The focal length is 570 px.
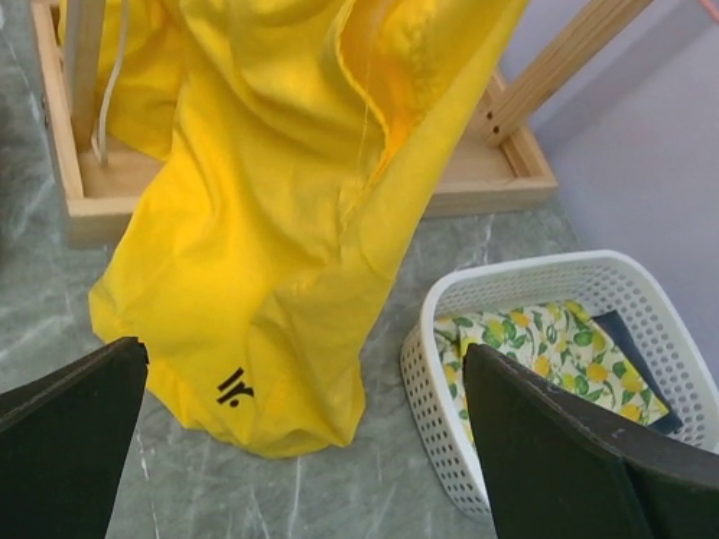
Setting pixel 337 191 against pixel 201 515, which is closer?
pixel 337 191

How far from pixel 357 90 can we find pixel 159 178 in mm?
255

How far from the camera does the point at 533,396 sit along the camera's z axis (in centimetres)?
10.5

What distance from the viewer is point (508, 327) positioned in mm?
576

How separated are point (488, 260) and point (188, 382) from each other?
0.39 metres

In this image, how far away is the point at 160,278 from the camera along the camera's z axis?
42.1 centimetres

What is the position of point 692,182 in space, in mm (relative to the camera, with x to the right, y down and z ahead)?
(396, -103, 695)

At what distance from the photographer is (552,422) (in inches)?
3.69

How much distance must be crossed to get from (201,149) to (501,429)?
39.7 cm

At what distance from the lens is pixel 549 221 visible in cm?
76.7

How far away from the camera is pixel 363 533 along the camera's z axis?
0.46m

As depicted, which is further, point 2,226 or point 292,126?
point 2,226

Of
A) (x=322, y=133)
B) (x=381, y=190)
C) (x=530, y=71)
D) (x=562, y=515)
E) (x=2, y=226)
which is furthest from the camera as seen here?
(x=530, y=71)

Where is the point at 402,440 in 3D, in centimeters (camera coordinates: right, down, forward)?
(3.9, 15.6, 51.5)

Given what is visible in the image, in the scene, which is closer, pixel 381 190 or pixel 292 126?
pixel 381 190

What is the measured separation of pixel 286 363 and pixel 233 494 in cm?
12.3

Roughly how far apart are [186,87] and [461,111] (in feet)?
0.99

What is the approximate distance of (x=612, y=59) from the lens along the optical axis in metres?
0.76

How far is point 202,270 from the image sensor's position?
42.6 centimetres

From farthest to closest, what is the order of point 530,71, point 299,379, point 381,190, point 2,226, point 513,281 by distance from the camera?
point 530,71 → point 513,281 → point 2,226 → point 299,379 → point 381,190

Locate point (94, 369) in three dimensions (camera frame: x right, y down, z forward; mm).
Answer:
(-55, 21, 114)

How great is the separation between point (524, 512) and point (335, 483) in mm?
391

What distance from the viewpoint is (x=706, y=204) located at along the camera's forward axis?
0.69 meters
